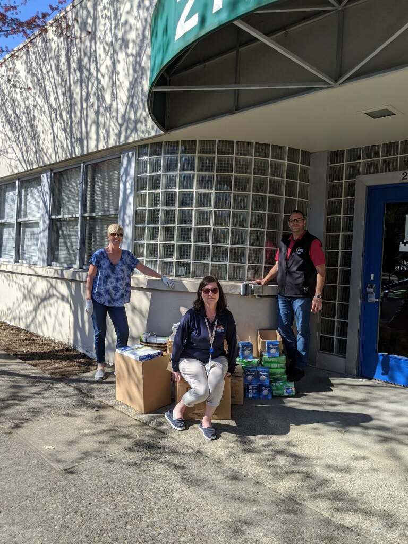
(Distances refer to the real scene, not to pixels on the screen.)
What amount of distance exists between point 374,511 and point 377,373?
2917 millimetres

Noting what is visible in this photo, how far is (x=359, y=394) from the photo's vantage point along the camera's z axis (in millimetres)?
5152

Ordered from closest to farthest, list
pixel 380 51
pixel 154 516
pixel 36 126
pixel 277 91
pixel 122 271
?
pixel 154 516
pixel 380 51
pixel 277 91
pixel 122 271
pixel 36 126

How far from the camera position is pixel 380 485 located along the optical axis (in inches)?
129

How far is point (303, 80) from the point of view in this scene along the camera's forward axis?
455 cm

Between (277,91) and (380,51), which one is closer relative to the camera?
(380,51)

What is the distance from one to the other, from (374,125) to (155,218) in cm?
289

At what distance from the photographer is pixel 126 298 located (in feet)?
19.0

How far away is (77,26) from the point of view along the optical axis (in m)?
7.69

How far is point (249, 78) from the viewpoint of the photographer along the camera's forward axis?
16.8 ft

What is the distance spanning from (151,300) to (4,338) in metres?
3.59

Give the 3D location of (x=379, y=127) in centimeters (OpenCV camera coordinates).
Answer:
(189, -156, 503)

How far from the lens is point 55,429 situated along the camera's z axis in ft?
13.7

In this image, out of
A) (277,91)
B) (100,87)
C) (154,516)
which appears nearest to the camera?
(154,516)

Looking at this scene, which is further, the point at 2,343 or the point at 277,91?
the point at 2,343

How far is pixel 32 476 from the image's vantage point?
3328mm

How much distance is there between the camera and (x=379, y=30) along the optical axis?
12.9ft

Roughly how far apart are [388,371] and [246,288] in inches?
77.0

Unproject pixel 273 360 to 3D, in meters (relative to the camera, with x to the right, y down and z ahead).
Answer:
(0.77, 0.99, 5.17)

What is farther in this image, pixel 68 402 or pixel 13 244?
pixel 13 244

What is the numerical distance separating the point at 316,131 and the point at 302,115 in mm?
557

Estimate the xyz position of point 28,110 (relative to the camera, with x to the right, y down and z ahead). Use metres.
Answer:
(-3.42, -3.14, 9.09)

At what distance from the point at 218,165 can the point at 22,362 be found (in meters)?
3.83
